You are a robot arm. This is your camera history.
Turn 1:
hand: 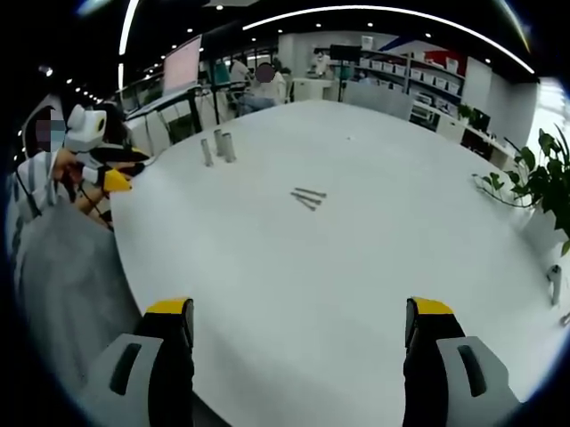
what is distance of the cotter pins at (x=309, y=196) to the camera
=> 29.8 centimeters
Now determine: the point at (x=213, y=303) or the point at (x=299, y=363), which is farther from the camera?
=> the point at (x=213, y=303)
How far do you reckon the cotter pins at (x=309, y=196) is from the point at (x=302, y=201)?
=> 1.6 centimeters
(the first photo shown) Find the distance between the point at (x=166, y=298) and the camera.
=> 17.1 centimeters
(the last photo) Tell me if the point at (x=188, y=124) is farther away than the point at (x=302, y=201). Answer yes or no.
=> yes
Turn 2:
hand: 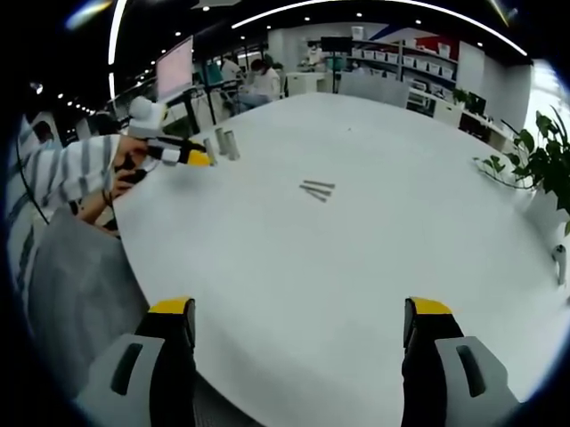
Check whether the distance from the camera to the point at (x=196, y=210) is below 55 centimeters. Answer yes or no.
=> yes
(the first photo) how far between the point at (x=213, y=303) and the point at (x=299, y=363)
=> 10.7 centimeters
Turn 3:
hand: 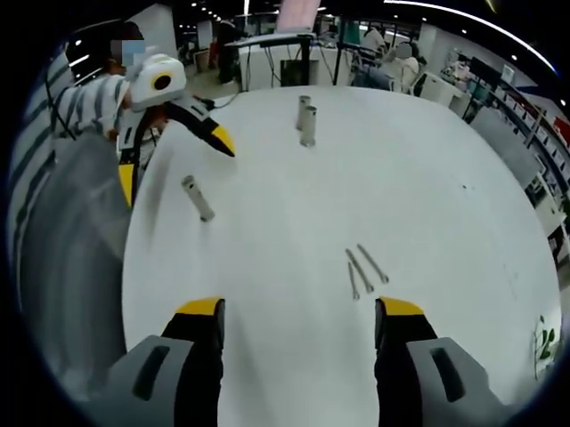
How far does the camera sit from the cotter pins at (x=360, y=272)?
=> 17.8 centimeters
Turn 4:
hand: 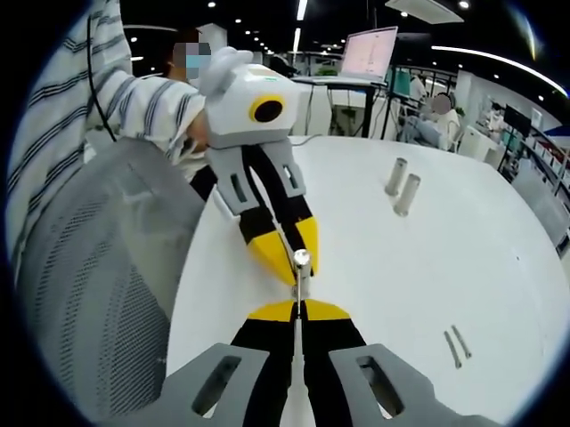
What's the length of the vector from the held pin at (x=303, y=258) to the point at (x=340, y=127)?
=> 246.4 centimeters
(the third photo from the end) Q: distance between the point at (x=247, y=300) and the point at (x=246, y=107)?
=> 225.7 centimeters
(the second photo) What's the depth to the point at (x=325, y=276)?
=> 19.4 centimeters
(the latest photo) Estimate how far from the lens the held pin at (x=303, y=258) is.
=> 13.3 centimeters
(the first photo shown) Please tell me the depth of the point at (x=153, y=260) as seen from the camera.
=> 20.8 centimeters
